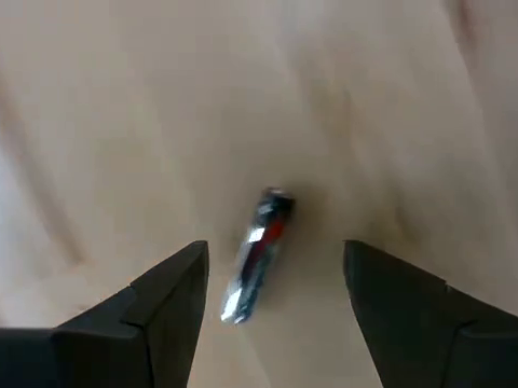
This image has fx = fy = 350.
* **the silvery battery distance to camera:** 10.9 cm.
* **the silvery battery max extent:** 4.9 cm.
